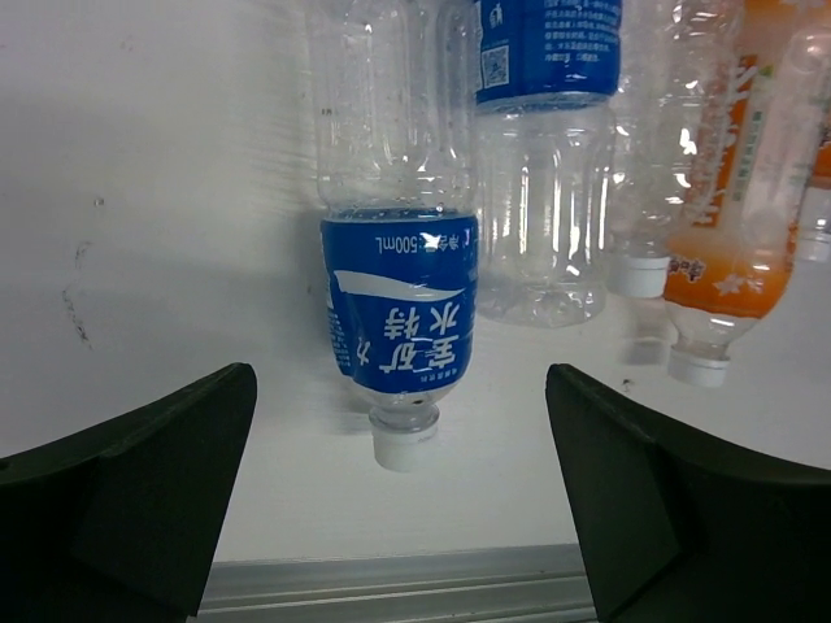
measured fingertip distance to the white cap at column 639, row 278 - 157 mm
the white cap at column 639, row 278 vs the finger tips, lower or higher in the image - higher
